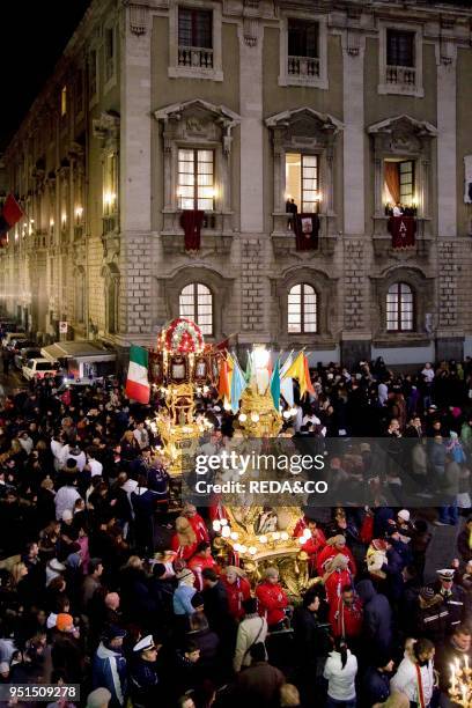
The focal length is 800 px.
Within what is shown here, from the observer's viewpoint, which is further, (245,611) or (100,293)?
(100,293)

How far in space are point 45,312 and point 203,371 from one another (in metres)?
33.7

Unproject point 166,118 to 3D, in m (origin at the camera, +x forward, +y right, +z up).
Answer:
(28.91, -2.53, 8.50)

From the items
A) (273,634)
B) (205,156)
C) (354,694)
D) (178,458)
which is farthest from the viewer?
(205,156)

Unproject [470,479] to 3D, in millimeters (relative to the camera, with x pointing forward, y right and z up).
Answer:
(16656, 4872, -2610)

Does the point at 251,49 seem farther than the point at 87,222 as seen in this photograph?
No

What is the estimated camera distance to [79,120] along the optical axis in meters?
38.3

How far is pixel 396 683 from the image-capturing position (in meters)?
8.16

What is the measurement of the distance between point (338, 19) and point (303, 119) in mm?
4278

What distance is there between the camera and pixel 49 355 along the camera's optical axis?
33062 millimetres

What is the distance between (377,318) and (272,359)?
4826mm

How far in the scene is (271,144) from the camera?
101 ft

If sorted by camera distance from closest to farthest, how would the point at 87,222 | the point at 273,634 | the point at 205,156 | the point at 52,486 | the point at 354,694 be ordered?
the point at 354,694 → the point at 273,634 → the point at 52,486 → the point at 205,156 → the point at 87,222

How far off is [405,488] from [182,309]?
15.2 metres

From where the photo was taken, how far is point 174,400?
59.8ft

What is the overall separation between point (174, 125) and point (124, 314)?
7.14 metres

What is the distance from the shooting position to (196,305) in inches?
1201

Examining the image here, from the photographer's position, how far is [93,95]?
34938 millimetres

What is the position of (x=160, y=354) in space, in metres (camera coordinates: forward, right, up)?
(19.08, -1.80, -0.01)

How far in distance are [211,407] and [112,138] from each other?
1396 cm

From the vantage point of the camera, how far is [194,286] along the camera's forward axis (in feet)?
100.0

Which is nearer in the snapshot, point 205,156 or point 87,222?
point 205,156

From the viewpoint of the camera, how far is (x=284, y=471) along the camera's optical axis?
41.2 feet
